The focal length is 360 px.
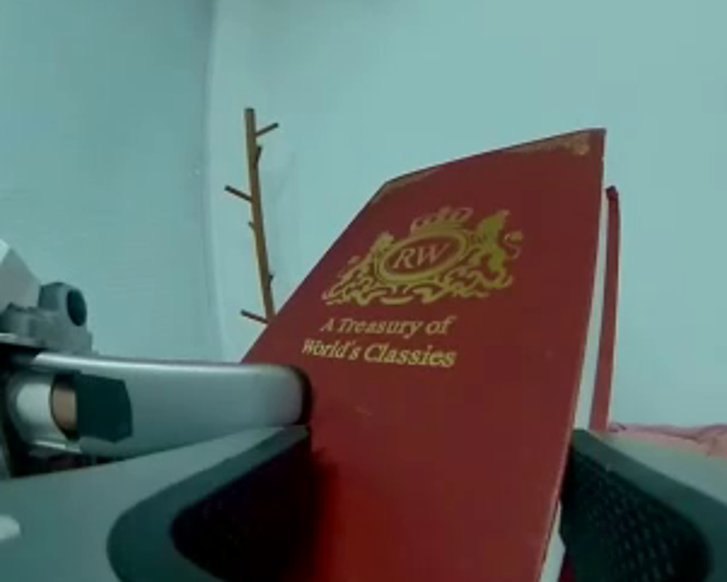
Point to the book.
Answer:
(431, 447)

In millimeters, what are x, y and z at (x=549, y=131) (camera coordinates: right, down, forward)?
(426, -376, 732)

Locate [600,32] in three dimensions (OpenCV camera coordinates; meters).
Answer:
(0.520, -0.597, 0.602)

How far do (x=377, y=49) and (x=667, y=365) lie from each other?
4.002ft

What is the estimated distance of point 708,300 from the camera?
549 mm

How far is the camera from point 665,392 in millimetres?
631

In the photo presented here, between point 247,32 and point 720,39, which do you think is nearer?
point 720,39

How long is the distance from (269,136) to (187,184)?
0.422 meters

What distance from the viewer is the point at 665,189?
0.580 metres

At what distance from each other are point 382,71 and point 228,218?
2.513 ft

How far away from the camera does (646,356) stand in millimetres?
655

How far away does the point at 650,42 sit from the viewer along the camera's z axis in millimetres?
531

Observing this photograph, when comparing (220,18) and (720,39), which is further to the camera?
(220,18)

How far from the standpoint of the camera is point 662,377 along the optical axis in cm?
63.3

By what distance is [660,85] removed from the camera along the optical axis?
0.542m

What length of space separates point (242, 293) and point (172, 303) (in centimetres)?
26.7

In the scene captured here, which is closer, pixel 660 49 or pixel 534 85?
pixel 660 49

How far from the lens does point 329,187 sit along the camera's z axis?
1255 millimetres
